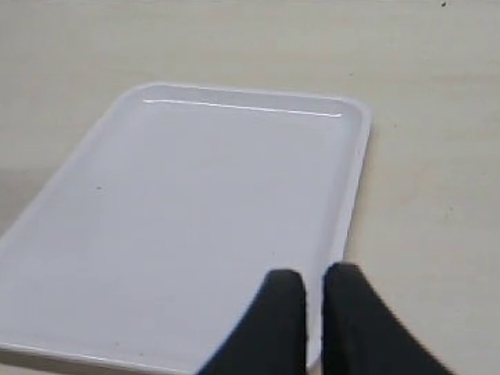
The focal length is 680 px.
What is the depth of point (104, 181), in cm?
45.7
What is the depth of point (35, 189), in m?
0.45
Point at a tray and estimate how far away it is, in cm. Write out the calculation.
Pixel: (196, 190)
Endpoints: (30, 203), (342, 250)
Apparent size = sqrt((342 - 30)**2 + (250 - 203)**2) = 316 px
Physical size ~ 19.9 cm
Distance from the camera = focal length * physical size / apparent size = 680 * 19.9 / 316 = 42.8 cm
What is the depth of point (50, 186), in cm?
44.6
